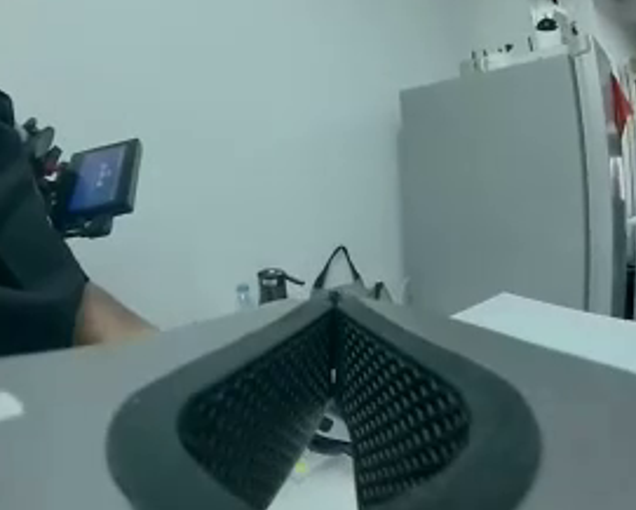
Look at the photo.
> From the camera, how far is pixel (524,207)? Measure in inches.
About 29.2 inches.
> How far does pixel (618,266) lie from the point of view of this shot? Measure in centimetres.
Approximately 71.7 centimetres.
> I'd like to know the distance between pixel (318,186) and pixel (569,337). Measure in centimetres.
About 73.7 centimetres, straight-line.
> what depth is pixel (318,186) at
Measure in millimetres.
1014 millimetres, roughly.
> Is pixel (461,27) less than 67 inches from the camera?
yes
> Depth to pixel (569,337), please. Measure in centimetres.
Roughly 44.4 centimetres from the viewpoint.
